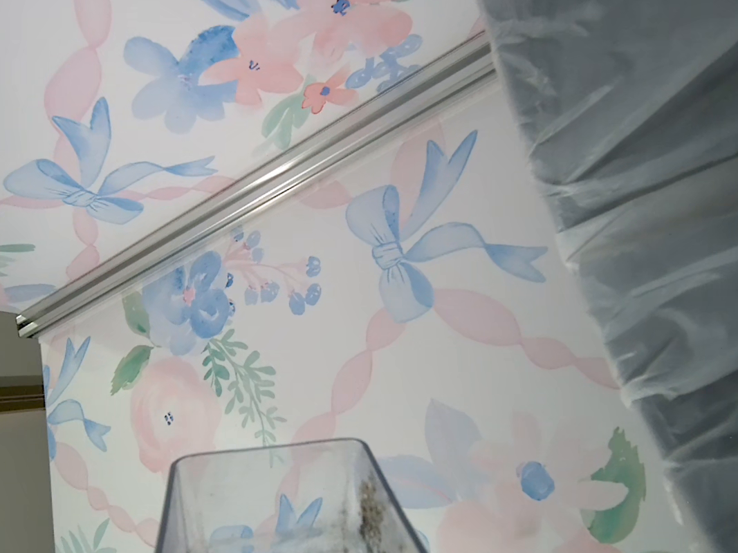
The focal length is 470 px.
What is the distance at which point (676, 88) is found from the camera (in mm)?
160

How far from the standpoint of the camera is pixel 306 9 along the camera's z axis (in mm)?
380

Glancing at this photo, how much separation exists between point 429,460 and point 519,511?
87 millimetres

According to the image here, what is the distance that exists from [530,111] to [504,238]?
0.981 ft

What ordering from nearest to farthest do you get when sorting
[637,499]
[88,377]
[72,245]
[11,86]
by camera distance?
1. [11,86]
2. [637,499]
3. [72,245]
4. [88,377]

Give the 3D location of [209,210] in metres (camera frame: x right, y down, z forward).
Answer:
(-0.196, -0.072, 0.549)

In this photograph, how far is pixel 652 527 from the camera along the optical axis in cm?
39.5

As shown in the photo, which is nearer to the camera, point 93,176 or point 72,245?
point 93,176

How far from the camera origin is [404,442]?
459 millimetres

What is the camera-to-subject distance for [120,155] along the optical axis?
0.438 metres

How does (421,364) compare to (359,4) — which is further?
(421,364)

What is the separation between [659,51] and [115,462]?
2.119 ft

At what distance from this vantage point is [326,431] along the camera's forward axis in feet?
1.587

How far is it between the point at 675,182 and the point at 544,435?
0.310 m

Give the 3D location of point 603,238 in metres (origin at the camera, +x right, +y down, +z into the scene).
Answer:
(0.082, -0.011, 0.180)

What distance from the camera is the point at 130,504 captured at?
0.533 meters

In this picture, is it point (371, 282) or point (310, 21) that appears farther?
point (371, 282)

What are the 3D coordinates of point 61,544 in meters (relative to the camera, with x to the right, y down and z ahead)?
(-0.417, 0.339, 0.551)

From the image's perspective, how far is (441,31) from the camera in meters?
0.456

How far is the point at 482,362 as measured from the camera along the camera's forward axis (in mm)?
456

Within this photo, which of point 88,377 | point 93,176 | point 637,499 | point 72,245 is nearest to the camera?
point 637,499

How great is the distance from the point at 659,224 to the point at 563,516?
0.329 m

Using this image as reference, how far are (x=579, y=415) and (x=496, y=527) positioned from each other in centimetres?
11.9
